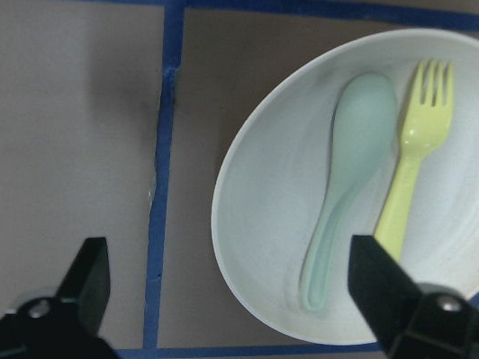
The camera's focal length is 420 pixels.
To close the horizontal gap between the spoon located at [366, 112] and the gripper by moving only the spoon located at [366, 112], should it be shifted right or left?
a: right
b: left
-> b
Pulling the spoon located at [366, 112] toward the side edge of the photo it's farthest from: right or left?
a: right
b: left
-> b
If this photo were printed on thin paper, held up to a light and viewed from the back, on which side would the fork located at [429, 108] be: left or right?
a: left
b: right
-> a
